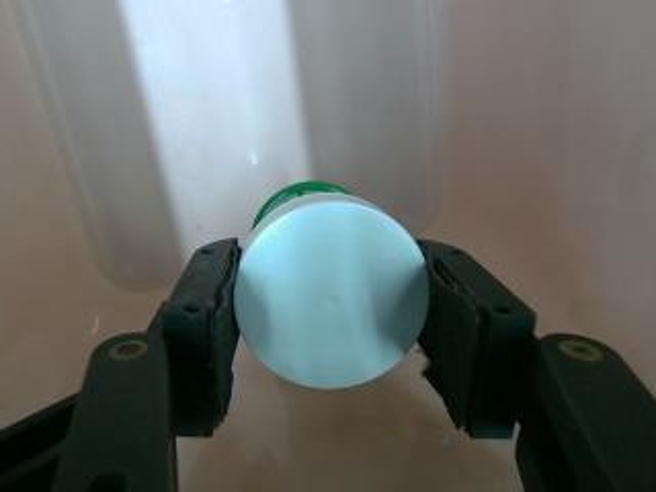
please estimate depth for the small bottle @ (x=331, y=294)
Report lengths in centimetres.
7.6
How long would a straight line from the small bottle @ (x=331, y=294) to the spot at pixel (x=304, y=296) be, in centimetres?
0.5
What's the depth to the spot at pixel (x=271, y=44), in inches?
6.2
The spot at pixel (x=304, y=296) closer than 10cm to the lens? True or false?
True.
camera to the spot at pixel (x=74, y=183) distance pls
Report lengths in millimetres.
160
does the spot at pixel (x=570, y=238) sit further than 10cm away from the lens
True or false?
True.
